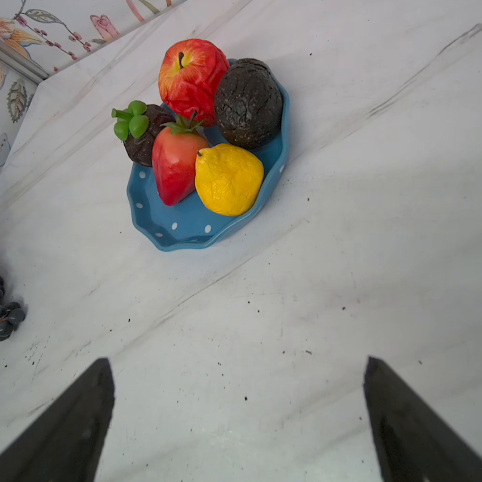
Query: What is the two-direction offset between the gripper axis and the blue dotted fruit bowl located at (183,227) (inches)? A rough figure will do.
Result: 2in left, then 3in down
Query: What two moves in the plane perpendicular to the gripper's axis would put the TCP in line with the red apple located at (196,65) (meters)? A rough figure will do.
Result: 0.04m left, then 0.06m up
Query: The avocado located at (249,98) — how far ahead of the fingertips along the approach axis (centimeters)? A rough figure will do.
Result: 19cm
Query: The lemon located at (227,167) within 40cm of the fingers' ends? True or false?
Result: true
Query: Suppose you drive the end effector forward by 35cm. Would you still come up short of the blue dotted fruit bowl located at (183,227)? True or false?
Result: false
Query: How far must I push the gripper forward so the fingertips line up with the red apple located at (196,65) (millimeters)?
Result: 245mm
